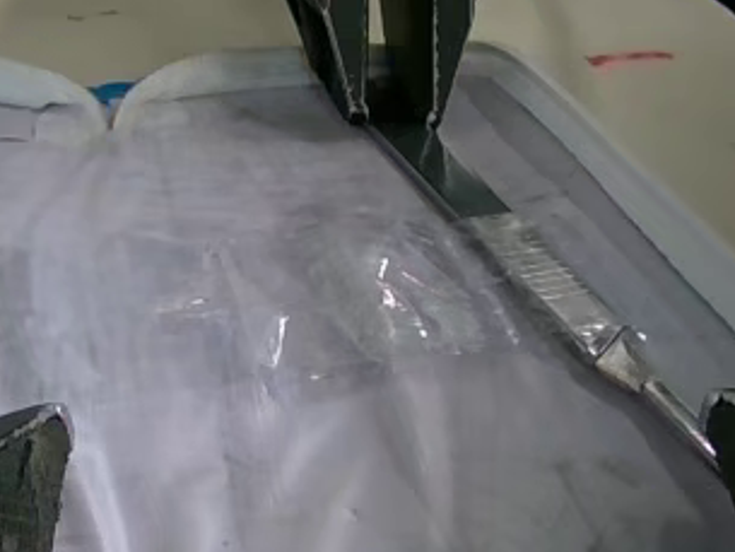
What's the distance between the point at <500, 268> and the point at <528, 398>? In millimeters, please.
The distance separating the point at <500, 268> and the point at <528, 398> is roughly 27 millimeters.
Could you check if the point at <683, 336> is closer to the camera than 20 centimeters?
Yes
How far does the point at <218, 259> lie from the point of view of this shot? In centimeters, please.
In this image, the depth of the point at <218, 259> is roughly 13.9 centimeters.
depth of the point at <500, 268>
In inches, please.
The estimated depth of the point at <500, 268> from the camera is 5.6 inches.
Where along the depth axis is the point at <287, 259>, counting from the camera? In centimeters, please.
The range from the camera to the point at <287, 259> is 14.0 centimeters.
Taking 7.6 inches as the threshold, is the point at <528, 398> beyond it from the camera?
No
